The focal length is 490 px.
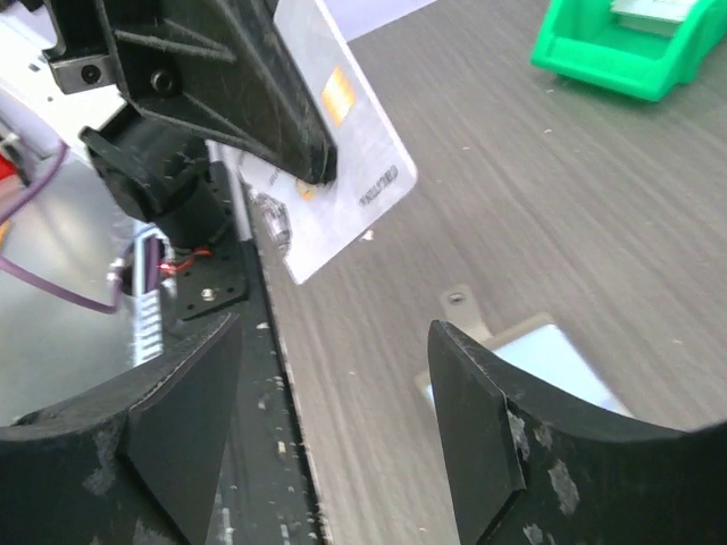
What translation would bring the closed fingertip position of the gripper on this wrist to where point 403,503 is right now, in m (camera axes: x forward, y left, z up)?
(0.157, -0.035, -0.127)

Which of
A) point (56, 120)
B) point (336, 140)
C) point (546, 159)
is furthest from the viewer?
point (546, 159)

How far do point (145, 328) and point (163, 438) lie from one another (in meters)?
0.397

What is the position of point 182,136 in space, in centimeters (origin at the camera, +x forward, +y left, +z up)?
(38.9, 14.7, 11.0)

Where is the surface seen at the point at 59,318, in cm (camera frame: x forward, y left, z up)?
(48.5, 31.1, -4.7)

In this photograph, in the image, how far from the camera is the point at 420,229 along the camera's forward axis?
16.74 inches

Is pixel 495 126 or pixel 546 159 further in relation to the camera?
pixel 495 126

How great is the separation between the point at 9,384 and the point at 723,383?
1.886ft

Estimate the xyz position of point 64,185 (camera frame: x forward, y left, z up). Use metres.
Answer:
(0.630, 0.398, 0.115)

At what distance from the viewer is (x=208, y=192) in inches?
17.94

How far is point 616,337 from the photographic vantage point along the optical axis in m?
0.329

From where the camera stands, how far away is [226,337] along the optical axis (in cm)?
13.0

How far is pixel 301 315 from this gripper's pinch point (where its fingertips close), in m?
0.264

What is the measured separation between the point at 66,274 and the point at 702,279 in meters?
0.584

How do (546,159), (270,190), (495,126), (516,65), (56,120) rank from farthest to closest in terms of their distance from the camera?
(516,65) → (495,126) → (546,159) → (56,120) → (270,190)

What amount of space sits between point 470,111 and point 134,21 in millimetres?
402

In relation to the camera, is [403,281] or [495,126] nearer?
[403,281]

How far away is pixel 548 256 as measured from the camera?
0.377 m

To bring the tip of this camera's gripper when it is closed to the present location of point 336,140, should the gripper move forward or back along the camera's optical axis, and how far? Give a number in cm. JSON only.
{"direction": "back", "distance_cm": 3.4}

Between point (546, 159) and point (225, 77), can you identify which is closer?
point (225, 77)

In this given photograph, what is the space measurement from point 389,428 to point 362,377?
1.70 inches

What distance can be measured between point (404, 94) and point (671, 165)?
0.876 feet

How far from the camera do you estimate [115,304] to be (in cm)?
47.0

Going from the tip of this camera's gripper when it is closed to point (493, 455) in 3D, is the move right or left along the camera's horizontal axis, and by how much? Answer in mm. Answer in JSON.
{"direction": "right", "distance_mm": 33}

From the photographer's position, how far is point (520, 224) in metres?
0.400

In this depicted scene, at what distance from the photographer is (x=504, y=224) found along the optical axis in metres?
0.405

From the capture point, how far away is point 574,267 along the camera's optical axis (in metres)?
0.367
